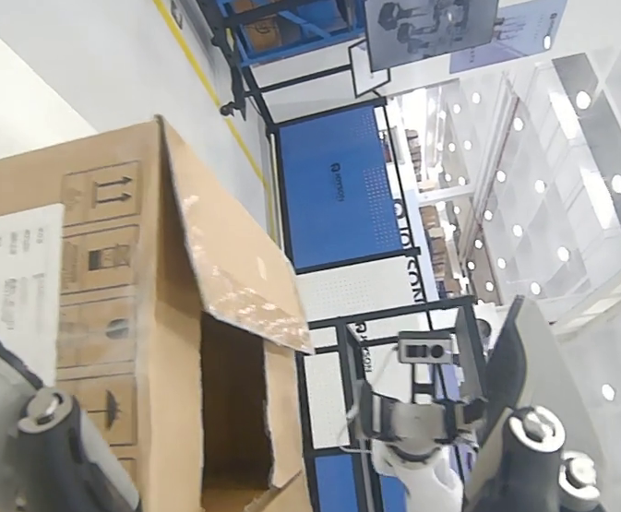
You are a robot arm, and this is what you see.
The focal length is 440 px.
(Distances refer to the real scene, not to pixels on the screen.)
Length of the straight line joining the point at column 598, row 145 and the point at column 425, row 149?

1.84 metres

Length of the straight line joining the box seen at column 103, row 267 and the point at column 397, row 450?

0.42 metres

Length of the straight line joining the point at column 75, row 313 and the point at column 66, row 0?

1.73 metres

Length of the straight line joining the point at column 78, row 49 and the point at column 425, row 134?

4.50 metres

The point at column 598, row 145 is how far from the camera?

4.86 metres

